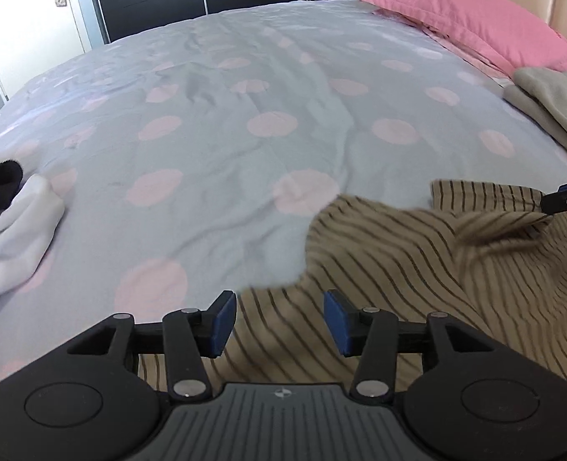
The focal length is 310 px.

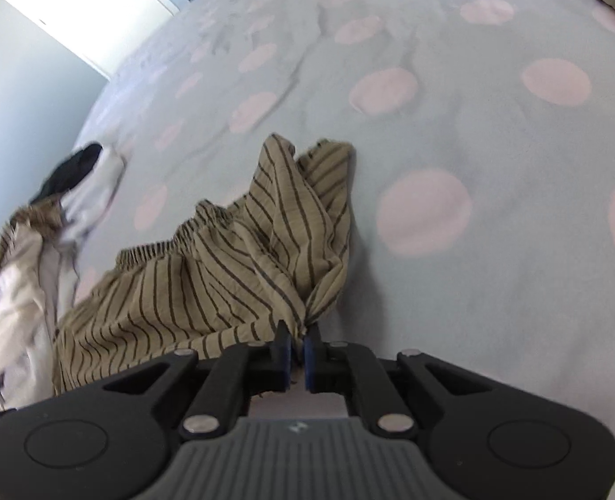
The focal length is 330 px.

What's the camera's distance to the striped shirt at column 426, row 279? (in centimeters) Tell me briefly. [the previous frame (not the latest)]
Approximately 21.9 centimetres.

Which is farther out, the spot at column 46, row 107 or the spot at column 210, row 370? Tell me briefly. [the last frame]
The spot at column 46, row 107.

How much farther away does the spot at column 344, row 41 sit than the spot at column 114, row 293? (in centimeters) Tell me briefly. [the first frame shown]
43.9 centimetres more distance.

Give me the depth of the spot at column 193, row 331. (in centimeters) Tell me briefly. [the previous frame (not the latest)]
Roughly 9.5 centimetres from the viewpoint.

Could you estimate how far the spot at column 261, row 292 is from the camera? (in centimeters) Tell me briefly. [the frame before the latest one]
Its depth is about 22.6 centimetres.

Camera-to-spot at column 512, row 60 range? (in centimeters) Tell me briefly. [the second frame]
Roughly 24.0 centimetres from the viewpoint.

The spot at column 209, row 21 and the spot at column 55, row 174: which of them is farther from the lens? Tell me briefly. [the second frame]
That would be the spot at column 209, row 21.

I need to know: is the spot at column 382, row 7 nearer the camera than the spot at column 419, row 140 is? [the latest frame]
No

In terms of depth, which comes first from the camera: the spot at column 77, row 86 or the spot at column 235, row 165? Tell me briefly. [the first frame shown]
The nearer one is the spot at column 235, row 165.

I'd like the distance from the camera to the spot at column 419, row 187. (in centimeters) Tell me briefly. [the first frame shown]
Somewhere near 32.9 centimetres.

